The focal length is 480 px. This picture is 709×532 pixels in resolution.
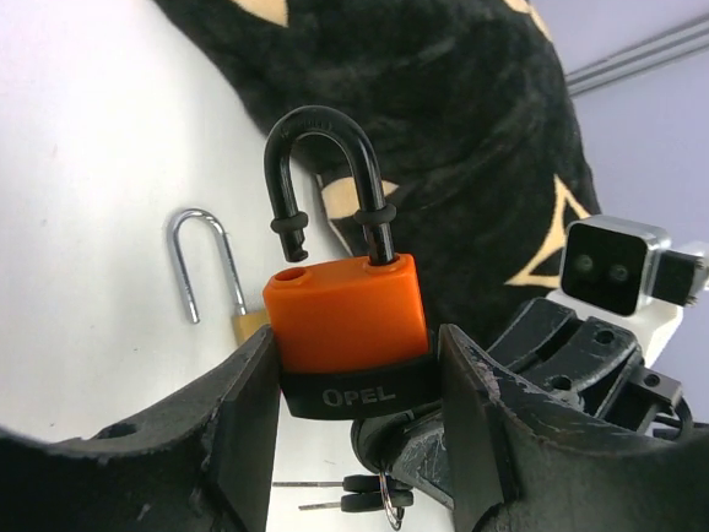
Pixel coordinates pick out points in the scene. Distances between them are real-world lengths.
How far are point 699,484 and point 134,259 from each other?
1.025ft

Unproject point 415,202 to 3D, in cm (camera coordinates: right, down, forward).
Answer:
(5.3, -5.5, 41.6)

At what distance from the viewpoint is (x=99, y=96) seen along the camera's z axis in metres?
0.305

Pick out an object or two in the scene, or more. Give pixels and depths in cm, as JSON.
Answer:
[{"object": "orange plastic padlock", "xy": [344, 325], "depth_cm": 12.6}]

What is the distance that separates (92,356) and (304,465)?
19.1 cm

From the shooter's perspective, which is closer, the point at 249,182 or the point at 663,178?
the point at 249,182

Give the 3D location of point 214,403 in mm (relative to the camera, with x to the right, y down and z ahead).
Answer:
(-26, 26, 89)

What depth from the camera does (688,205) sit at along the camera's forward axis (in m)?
0.659

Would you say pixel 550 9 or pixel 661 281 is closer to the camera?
pixel 661 281

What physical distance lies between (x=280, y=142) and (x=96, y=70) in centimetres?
25.2

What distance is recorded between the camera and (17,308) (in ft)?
0.805

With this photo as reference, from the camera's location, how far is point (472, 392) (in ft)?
0.325

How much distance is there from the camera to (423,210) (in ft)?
1.369

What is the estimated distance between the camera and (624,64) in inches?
29.08

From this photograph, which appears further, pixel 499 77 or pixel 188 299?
pixel 499 77

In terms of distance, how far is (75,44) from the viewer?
29.8 centimetres

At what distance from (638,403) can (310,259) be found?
0.976 ft

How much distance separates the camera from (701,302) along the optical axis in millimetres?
625
